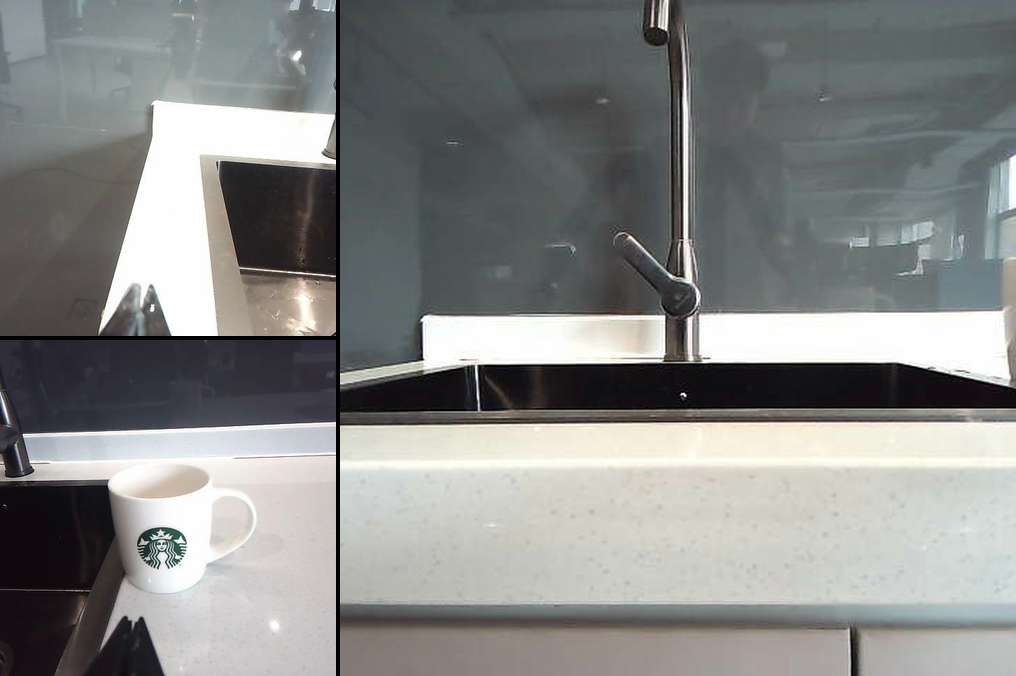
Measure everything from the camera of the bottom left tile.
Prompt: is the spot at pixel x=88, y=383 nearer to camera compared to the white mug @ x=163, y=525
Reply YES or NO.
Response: NO

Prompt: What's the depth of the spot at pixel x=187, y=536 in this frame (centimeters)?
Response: That's 23.5 cm.

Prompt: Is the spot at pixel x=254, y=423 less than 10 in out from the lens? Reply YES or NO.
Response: NO

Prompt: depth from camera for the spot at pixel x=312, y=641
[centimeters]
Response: I'd say 22.2 cm.

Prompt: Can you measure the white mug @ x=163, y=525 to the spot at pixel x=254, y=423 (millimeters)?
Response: 422 mm or so.

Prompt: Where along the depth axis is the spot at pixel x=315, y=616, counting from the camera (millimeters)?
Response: Somewhere near 242 mm.

